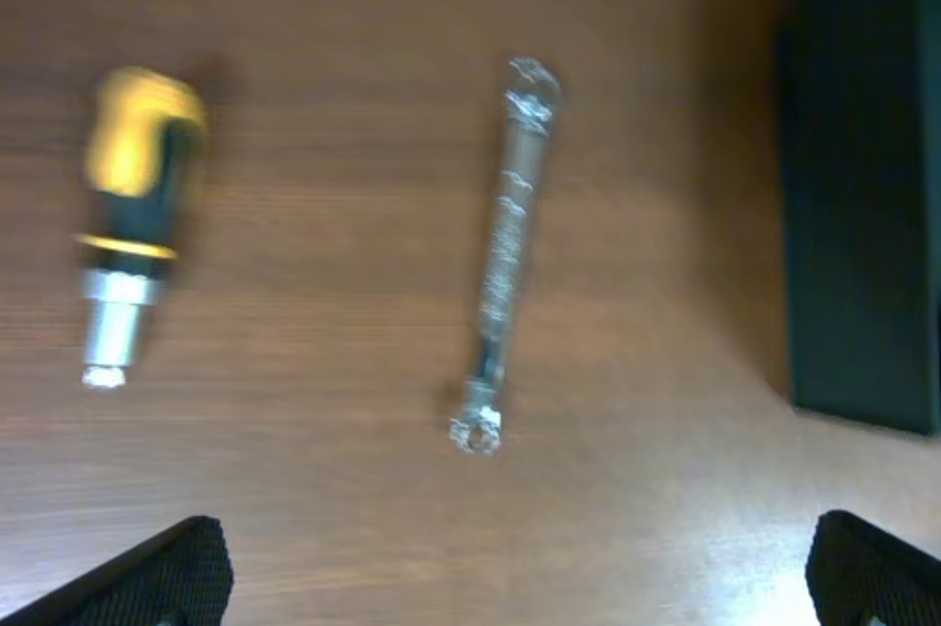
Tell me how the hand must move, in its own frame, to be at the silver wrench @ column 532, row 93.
0.1 in to the right, then 1.8 in up, then 8.6 in forward

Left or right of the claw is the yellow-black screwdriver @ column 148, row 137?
left

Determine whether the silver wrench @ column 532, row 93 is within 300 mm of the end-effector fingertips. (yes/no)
yes

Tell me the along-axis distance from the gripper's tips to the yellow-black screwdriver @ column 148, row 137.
~6.2 in

